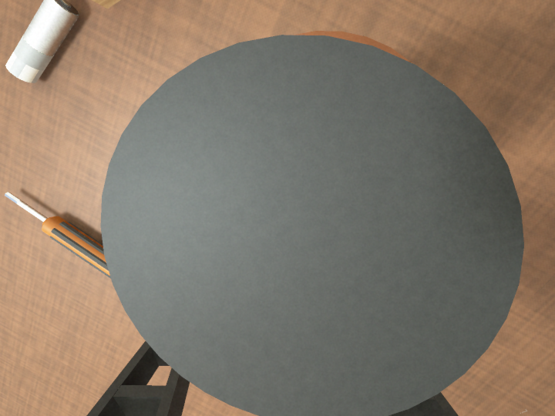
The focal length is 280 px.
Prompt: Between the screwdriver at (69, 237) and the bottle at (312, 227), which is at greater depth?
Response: The farther one is the screwdriver.

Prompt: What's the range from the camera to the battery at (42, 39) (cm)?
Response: Close to 14.8 cm.

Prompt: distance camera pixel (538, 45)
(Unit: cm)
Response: Maybe 12.2 cm.

